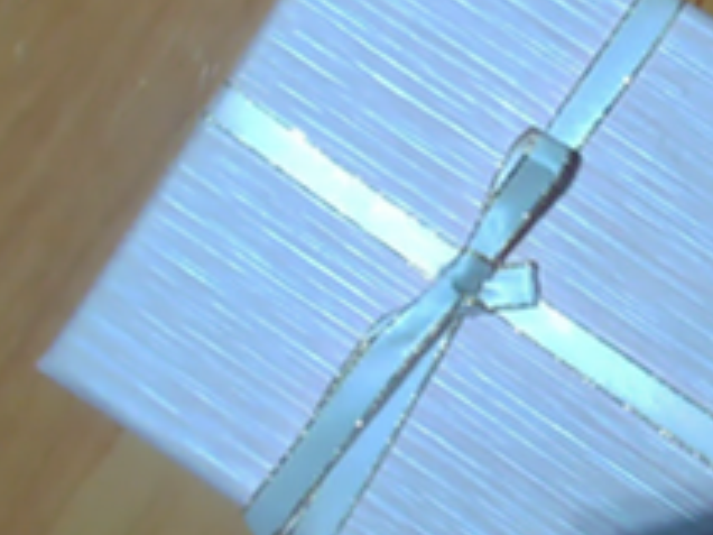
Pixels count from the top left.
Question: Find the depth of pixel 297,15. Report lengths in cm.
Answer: Around 34.3 centimetres

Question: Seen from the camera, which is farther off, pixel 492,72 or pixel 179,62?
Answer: Pixel 179,62

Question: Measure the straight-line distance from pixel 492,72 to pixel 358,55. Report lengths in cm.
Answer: Around 3.1 centimetres

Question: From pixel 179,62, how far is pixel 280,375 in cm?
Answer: Around 12.1 centimetres

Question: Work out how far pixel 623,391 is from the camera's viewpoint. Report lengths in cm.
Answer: Around 32.8 centimetres

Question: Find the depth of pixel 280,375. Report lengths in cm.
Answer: Around 34.4 centimetres

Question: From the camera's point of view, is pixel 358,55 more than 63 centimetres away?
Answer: No

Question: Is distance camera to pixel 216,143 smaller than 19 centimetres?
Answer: No

